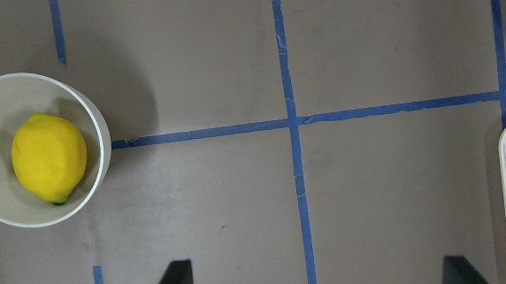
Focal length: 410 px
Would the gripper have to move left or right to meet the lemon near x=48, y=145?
left
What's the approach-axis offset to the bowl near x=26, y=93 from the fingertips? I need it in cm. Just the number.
27.7
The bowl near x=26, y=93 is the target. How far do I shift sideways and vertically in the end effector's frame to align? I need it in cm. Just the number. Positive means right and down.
(-28.4, -5.5)
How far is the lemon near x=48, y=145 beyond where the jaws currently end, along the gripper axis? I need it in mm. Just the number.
245
